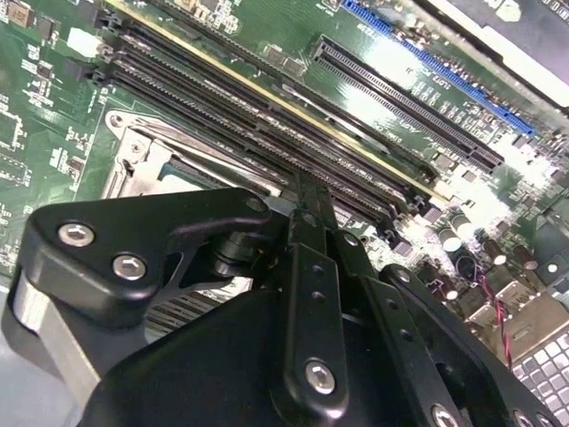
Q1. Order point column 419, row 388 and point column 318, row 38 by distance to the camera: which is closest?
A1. Point column 419, row 388

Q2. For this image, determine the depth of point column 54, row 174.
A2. Approximately 0.173 metres

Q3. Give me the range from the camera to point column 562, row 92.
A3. Approximately 0.079 metres

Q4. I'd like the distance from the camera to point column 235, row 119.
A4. Approximately 0.155 metres

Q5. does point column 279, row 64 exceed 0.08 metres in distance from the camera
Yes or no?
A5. Yes

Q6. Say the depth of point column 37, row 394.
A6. Approximately 0.174 metres

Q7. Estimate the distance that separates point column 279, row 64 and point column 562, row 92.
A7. Approximately 0.096 metres

